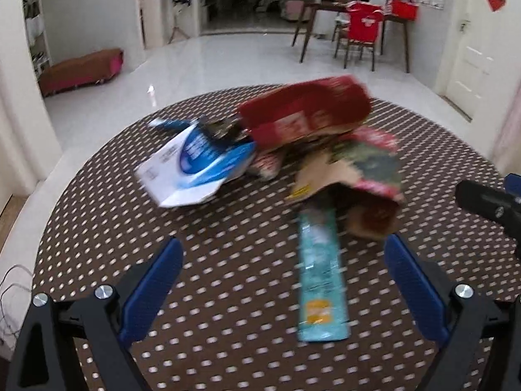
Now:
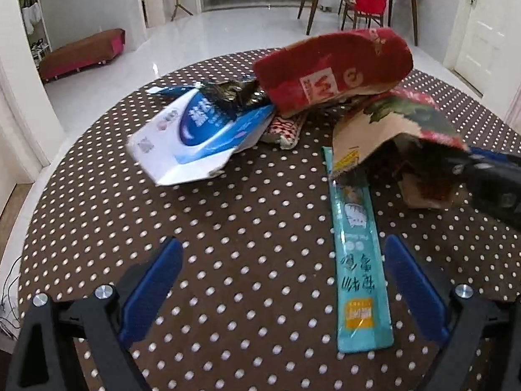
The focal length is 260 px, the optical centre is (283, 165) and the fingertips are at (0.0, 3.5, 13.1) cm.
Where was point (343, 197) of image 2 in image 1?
[310, 220]
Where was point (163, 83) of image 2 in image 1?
[163, 115]
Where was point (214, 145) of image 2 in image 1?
[207, 175]
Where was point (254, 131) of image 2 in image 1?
[240, 164]
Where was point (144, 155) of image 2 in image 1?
[150, 181]
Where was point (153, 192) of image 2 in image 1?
[156, 212]
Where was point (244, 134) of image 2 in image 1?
[232, 167]
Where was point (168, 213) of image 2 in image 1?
[168, 229]
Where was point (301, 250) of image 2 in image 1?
[274, 261]
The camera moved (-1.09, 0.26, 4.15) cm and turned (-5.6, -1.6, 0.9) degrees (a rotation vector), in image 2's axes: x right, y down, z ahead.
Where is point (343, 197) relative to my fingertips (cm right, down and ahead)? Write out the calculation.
In image 1: (310, 220)
Lens distortion: too large to triangulate
Estimated depth ~ 16.6 cm
Right of the camera = (x - centre x) * depth / focal length = (343 - 283) * 16.6 / 260 = 3.8 cm
Down from the camera = (y - centre y) * depth / focal length = (197 - 165) * 16.6 / 260 = 2.0 cm
From the fingertips = (right, down, depth) - fingertips = (3.8, 2.0, 16.6) - (0.0, 3.5, 13.1) = (3.8, -1.5, 3.5) cm
Would the fingertips close on that exact spot? no
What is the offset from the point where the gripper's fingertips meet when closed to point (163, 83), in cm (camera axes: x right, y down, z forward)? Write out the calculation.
In image 1: (163, 115)
Lens distortion: too large to triangulate
Estimated depth ~ 29.2 cm
Right of the camera ~ -15.3 cm
Down from the camera ~ -10.4 cm
From the fingertips = (right, down, depth) - fingertips = (-15.3, -10.4, 29.2) - (0.0, 3.5, 13.1) = (-15.3, -13.9, 16.1) cm
Would the fingertips close on that exact spot? no
